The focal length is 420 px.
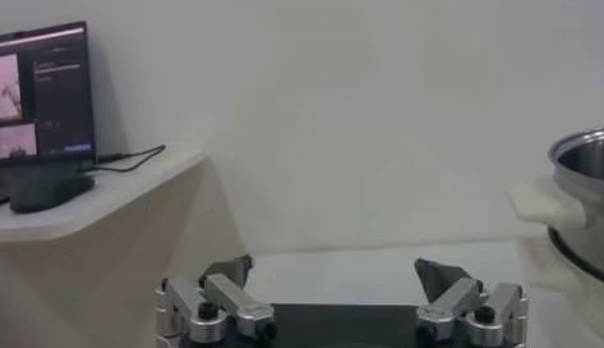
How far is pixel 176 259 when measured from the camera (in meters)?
0.838

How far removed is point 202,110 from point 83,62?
0.220m

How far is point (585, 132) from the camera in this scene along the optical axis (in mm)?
416

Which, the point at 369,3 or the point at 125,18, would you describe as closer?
the point at 369,3

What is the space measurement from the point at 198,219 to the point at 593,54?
27.95 inches

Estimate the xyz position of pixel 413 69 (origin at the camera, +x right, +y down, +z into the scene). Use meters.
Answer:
(0.177, -0.165, 0.657)

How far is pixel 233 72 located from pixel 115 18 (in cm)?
23.7

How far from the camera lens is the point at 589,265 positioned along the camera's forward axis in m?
0.314

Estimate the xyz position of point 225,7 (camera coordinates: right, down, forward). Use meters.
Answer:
(-0.128, -0.279, 0.699)

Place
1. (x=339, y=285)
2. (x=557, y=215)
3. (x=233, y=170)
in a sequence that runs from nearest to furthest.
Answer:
(x=557, y=215) → (x=339, y=285) → (x=233, y=170)

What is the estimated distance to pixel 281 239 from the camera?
77.8 centimetres

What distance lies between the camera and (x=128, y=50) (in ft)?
2.481

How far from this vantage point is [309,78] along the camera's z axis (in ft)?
2.284

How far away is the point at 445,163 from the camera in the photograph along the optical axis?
2.228 ft

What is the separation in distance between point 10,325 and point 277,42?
884 millimetres

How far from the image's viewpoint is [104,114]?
2.612ft

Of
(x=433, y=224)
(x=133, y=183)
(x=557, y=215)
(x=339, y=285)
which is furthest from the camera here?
(x=433, y=224)

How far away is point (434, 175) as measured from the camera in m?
0.688

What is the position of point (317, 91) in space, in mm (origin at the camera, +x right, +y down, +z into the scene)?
(26, -137, 698)

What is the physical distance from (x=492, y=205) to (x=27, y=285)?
0.969 metres

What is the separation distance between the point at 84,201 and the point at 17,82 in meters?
0.399

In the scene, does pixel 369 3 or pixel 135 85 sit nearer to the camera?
pixel 369 3

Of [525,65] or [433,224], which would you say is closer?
[525,65]
